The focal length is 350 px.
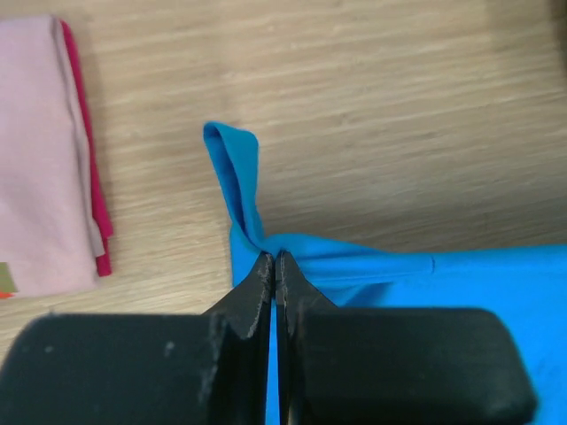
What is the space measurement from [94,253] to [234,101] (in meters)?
0.184

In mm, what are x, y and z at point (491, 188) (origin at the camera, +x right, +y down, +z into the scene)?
(212, -27, 353)

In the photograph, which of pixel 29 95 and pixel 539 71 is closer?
pixel 29 95

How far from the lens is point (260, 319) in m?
0.077

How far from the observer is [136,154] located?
0.321 m

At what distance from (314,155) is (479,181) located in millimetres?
173

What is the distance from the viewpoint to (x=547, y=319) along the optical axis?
345 millimetres

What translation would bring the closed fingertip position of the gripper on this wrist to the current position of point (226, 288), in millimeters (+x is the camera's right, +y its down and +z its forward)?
(-52, 52, 183)

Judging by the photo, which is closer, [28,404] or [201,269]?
[28,404]

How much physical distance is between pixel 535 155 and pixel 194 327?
42.6cm

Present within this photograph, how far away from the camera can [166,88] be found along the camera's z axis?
12.65 inches

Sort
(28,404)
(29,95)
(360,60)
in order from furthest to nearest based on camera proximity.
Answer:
(360,60) → (29,95) → (28,404)

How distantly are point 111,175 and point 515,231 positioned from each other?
404 mm

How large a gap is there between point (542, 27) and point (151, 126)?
0.404m

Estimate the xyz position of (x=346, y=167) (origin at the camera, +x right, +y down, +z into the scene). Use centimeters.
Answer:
(6.1, -4.5, 33.9)

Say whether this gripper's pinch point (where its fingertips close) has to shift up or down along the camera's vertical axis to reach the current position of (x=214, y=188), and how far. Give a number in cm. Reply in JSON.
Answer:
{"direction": "up", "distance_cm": 4.3}

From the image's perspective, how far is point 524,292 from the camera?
0.331 meters

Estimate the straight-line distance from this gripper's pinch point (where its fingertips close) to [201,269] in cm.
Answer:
19.8

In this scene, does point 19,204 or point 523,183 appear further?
point 523,183

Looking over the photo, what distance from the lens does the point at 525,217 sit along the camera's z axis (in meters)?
0.357

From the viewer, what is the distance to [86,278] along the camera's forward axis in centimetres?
29.0

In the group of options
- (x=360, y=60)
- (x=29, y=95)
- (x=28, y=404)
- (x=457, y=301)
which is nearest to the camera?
(x=28, y=404)

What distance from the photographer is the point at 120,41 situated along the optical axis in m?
0.316

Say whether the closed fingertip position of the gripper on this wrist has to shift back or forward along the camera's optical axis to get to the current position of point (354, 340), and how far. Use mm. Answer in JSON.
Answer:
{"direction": "back", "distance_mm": 117}

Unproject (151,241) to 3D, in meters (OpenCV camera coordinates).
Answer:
(-0.124, 0.025, 0.325)

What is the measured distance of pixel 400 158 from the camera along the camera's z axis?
34.3 centimetres

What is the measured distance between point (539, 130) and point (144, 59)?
399 millimetres
